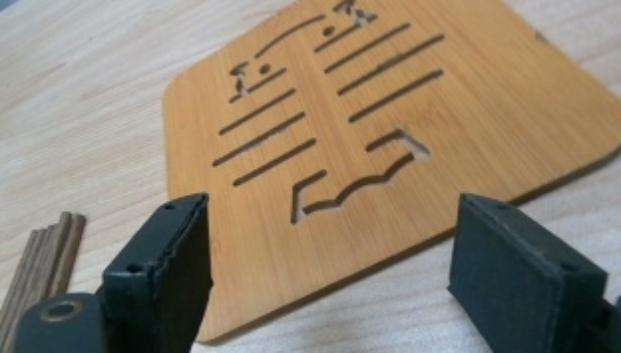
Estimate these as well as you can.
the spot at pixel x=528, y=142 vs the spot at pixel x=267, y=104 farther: the spot at pixel x=267, y=104
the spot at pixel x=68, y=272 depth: 175 mm
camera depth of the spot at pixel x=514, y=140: 124 mm
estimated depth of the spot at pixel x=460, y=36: 155 mm
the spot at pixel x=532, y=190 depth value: 114 mm
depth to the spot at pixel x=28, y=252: 191 mm
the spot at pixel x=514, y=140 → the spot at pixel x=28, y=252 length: 203 mm
